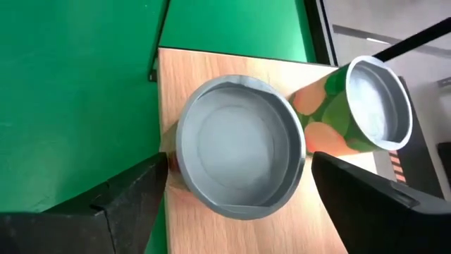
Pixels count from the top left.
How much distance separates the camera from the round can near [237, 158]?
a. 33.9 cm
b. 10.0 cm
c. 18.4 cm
b
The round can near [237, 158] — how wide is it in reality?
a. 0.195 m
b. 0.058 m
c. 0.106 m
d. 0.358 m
b
